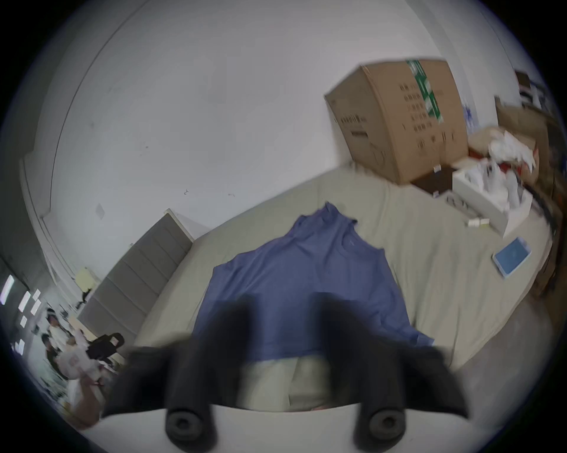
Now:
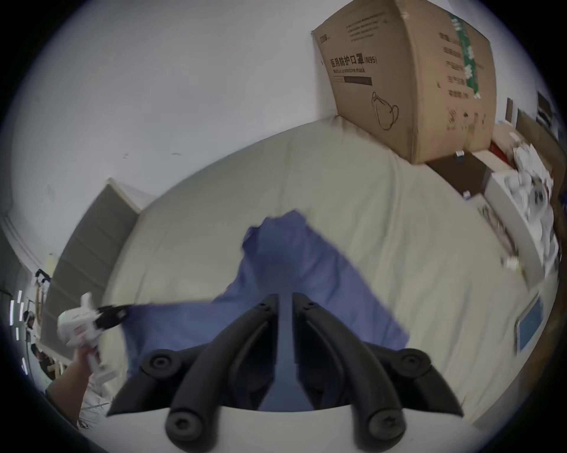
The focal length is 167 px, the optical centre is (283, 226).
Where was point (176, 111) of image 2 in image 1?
[233, 162]
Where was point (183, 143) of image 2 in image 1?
[238, 187]
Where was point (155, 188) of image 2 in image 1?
[211, 222]
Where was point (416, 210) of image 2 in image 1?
[397, 210]
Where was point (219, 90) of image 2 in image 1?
[265, 148]
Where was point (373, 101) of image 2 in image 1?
[371, 148]
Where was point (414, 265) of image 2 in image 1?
[395, 235]
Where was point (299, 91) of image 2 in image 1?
[322, 146]
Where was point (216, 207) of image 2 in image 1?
[273, 228]
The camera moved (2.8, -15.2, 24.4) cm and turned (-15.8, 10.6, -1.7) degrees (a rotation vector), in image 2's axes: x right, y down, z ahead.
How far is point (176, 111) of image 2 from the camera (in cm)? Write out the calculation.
Match in image 1: (233, 162)
Lens distortion: too large to triangulate
Estimated depth: about 61.6 cm
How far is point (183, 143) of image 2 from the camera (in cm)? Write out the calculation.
Match in image 1: (238, 187)
Lens distortion: too large to triangulate
Estimated depth: about 75.4 cm
